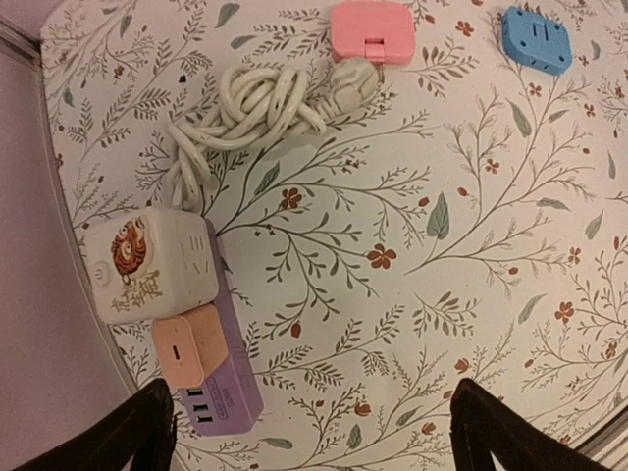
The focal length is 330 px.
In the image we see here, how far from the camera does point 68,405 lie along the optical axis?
0.206 meters

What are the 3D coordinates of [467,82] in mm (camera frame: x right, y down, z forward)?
(124, -117, 228)

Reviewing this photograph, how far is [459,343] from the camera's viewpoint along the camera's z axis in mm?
220

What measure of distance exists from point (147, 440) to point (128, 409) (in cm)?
1.6

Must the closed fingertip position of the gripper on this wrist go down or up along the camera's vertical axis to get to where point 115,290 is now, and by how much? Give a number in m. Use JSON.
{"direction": "up", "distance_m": 0.021}

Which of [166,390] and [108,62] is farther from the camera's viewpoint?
[108,62]

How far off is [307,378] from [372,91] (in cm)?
21.0

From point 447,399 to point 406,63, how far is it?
262 mm

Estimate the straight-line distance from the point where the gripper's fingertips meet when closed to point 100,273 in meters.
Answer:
0.132

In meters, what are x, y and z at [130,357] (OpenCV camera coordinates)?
(-0.155, 0.110, 0.246)

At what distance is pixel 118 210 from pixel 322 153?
17.7cm

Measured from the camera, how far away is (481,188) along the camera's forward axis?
22.4cm

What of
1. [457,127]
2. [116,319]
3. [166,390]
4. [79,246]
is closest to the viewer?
[166,390]

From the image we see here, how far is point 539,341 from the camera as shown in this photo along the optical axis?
0.213 meters

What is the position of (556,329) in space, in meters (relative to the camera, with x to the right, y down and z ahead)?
(0.197, 0.079, 0.211)

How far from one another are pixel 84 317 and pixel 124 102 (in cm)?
21.3

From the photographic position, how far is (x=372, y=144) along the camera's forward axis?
0.234 metres

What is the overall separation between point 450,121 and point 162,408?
0.815 feet

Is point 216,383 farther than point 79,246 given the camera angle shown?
No

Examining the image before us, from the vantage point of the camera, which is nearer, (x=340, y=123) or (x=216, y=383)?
(x=216, y=383)

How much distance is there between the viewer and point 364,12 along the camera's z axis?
0.223m

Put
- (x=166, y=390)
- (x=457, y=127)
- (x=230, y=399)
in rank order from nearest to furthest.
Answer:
(x=166, y=390)
(x=230, y=399)
(x=457, y=127)

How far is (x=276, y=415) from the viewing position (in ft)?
0.758

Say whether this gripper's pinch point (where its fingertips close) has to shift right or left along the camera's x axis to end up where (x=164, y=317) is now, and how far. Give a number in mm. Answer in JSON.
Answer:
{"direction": "left", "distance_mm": 75}

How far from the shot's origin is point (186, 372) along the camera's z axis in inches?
6.50

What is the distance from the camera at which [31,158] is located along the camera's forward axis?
28.7 cm

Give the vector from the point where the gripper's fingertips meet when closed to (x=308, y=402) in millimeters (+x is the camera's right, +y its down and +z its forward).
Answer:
(-2, 77, 137)
